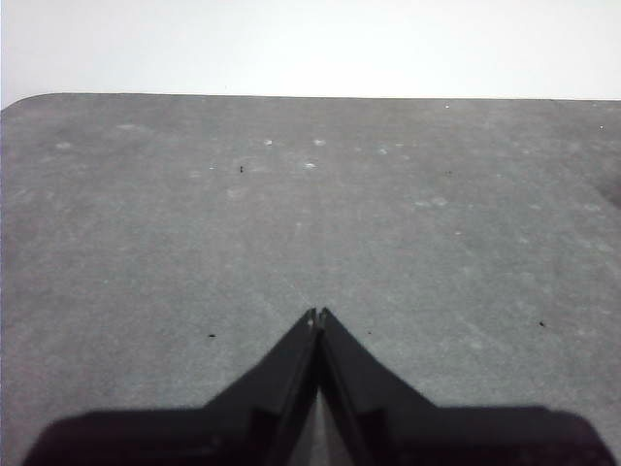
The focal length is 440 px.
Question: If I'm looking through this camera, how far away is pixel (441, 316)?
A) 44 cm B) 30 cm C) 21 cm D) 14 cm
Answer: B

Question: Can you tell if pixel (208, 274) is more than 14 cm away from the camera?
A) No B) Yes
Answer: B

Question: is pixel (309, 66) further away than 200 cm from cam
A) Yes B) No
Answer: B

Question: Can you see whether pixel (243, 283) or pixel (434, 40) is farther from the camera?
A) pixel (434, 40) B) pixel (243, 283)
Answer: A

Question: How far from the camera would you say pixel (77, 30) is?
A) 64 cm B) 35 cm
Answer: A

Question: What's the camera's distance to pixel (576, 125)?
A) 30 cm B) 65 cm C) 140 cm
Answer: B

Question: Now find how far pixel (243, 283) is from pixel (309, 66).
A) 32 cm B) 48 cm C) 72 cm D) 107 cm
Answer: B

